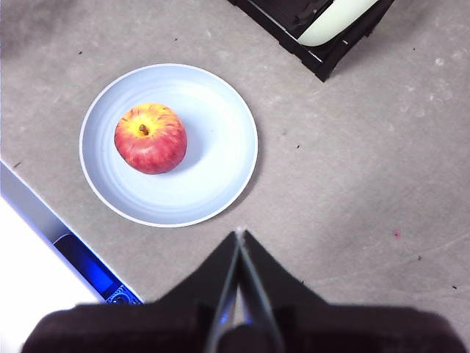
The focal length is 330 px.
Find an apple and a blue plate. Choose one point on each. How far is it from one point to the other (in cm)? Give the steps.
Apple: at (150, 137), depth: about 32.9 cm
Blue plate: at (214, 154), depth: about 40.5 cm
Offset in the image plane: about 5.8 cm
Depth offset = 40.5 - 32.9 = 7.6 cm
Straight-line distance = sqrt(offset in the image plane^2 + depth offset^2) = sqrt(5.8^2 + 7.6^2) = 9.6 cm
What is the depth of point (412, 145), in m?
0.44
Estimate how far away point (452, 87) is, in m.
0.47
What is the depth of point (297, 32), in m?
0.44
